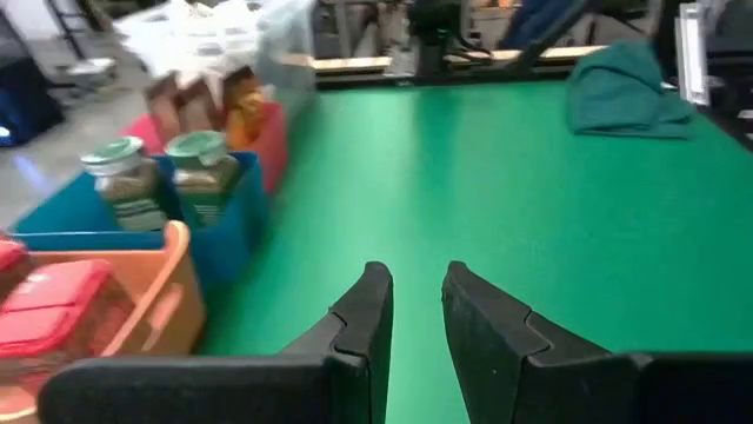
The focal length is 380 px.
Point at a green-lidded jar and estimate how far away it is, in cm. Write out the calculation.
Pixel: (207, 170)
Edges: (177, 189), (236, 160)
Span in the image = sqrt((236 - 177)^2 + (189 - 160)^2) = 66 px
Real span: about 5.4 cm
Distance from the camera = focal length * real span / span in the image = 380 * 5.4 / 66 = 31.1 cm
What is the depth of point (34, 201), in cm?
226.7
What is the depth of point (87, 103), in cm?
353.8
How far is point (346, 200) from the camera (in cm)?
42.1
